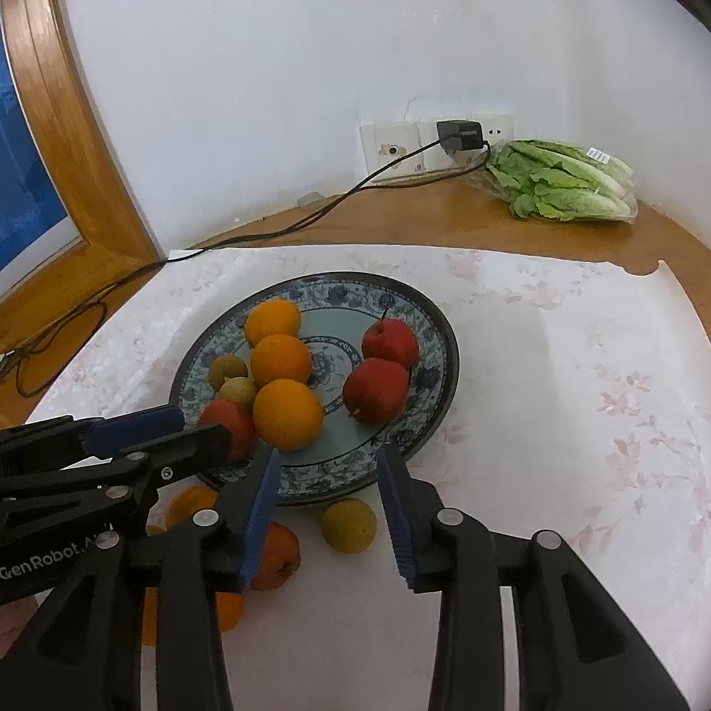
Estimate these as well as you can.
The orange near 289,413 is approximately 36 millimetres in width.
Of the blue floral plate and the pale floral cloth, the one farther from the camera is the blue floral plate.
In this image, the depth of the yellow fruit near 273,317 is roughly 204 millimetres.
